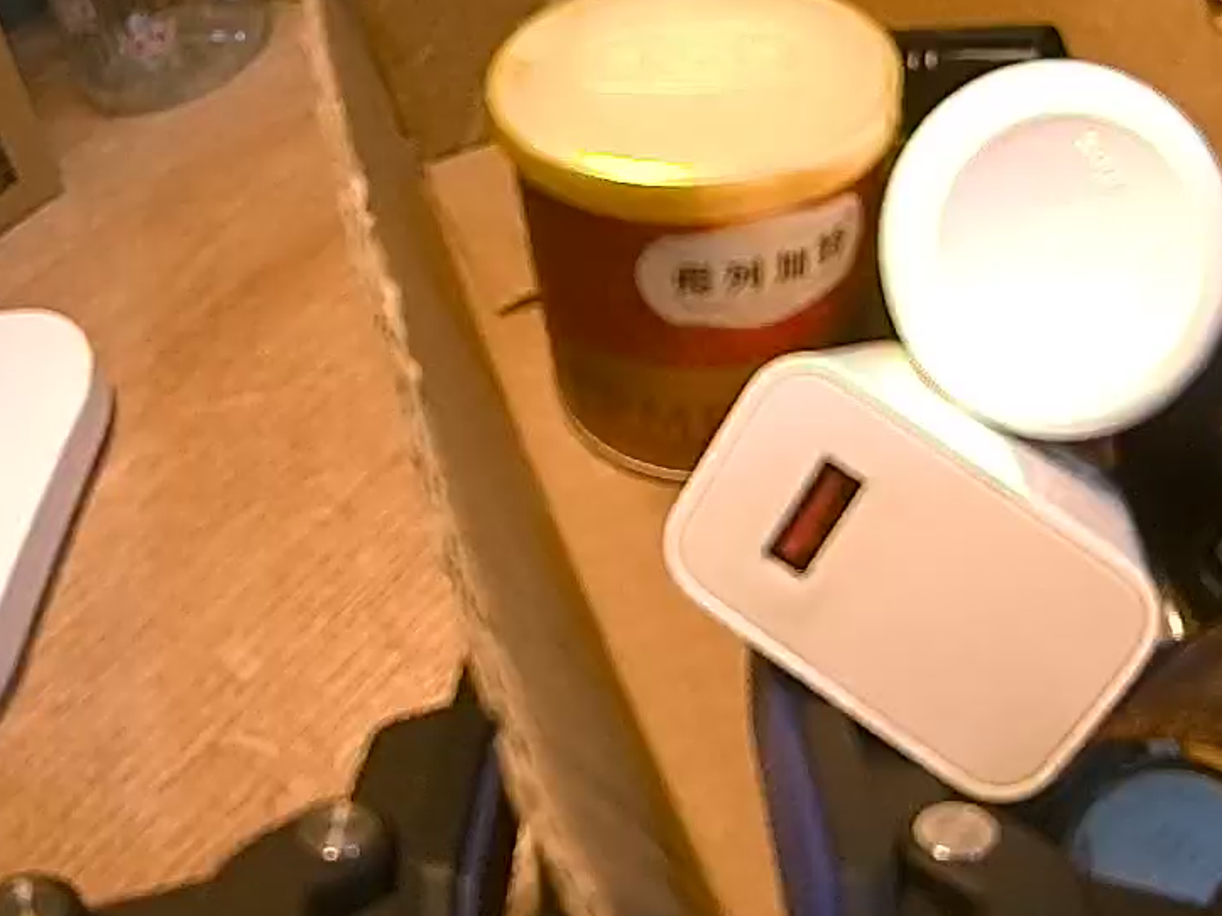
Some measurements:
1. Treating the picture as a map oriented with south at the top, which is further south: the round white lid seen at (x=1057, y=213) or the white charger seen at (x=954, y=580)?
The round white lid.
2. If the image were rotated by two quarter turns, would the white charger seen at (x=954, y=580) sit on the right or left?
Left.
